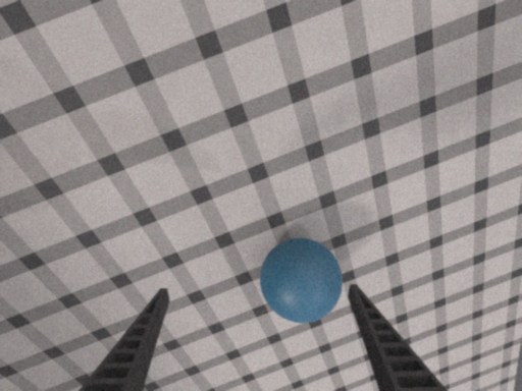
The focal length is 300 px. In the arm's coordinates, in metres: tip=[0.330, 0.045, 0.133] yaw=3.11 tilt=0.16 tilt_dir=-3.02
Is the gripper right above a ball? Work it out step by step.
Ball: at (301, 280)
Spot straight below the gripper: (237, 200)
Error right in the image ≈ 0.037 m
Error up in the image ≈ -0.037 m
Image right, in the arm's axes = (cos(yaw), sin(yaw)) = (cos(3.11), sin(3.11)) = (-1.000, 0.032)
Image up, in the arm's axes = (-sin(yaw), cos(yaw)) = (-0.032, -1.000)
Move = error right * image right + error up * image up = 0.037 * (-1.000, 0.032) + (-0.037) * (-0.032, -1.000) = (-0.036, 0.038) m
New position = tip + move = (0.330, 0.045) + (-0.036, 0.038) = (0.294, 0.083) m
Length of the move = sqrt((-0.036)^2 + 0.038^2) = 0.052 m
Lined up (within 0.02 m)? 0.052 >= 0.02, so no
